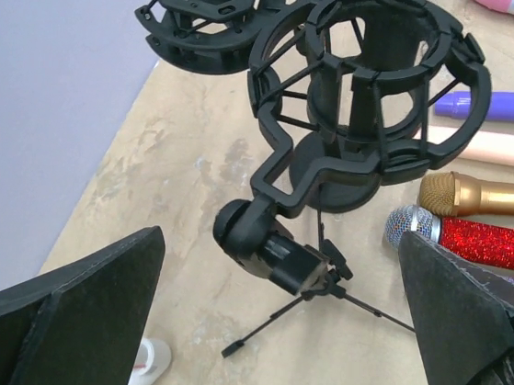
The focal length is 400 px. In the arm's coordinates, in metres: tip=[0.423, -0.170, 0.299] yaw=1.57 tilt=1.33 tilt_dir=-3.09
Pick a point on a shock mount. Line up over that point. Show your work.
Shock mount: pixel (371, 88)
Spot straight below the gripper: (280, 238)
Gap right in the image ≈ 0.038 m
Gap up in the image ≈ 0.040 m
Image right, in the arm's axes = (cos(yaw), sin(yaw)) = (cos(1.57), sin(1.57)) = (0.001, 1.000)
Image up, in the arm's axes = (-sin(yaw), cos(yaw)) = (-1.000, 0.001)
Move = gap right · image right + gap up · image up = 0.038 · (0.001, 1.000) + 0.040 · (-1.000, 0.001) = (-0.040, 0.038) m
New position = tip + move = (0.423, -0.170) + (-0.040, 0.038) = (0.383, -0.132) m
Distance to move = √((-0.040)² + 0.038²) = 0.055 m
Already lined up (within 0.02 m)? 0.055 ≥ 0.02, so no
